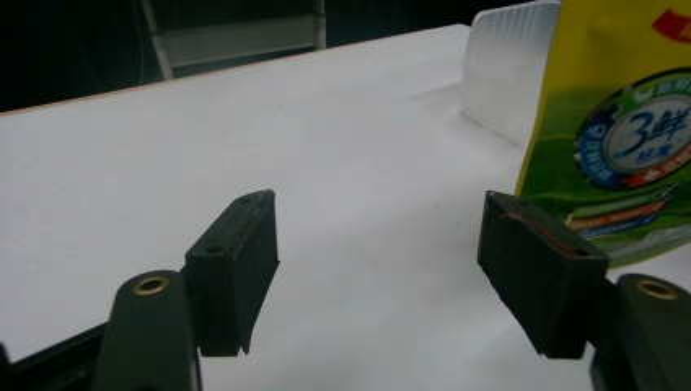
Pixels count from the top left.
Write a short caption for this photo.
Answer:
Open gripper over a white table
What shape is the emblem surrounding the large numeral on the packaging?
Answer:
The emblem is round.
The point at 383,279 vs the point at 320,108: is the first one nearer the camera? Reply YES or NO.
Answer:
YES
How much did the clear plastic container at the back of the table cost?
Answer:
The photo doesn't show its price, so I can't tell.
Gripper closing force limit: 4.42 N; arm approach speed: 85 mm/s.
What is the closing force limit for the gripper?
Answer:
4.42 N
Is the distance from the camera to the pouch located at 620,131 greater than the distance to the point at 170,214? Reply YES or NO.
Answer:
NO
